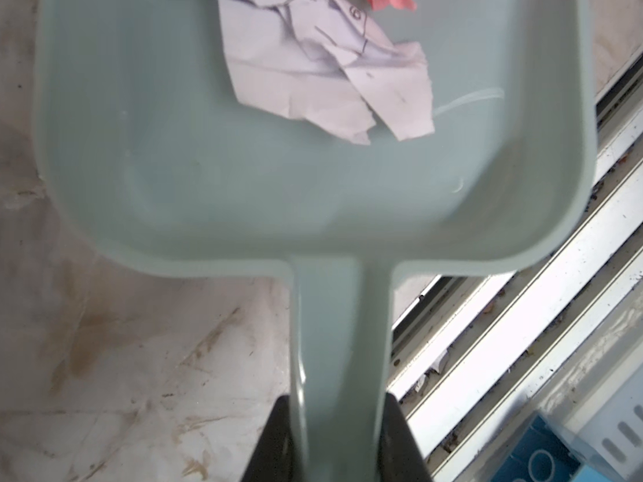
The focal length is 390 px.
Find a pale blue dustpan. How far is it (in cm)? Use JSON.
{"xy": [197, 186], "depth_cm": 10.2}
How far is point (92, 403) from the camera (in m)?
0.178
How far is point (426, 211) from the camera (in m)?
0.109
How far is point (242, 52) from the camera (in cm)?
9.5
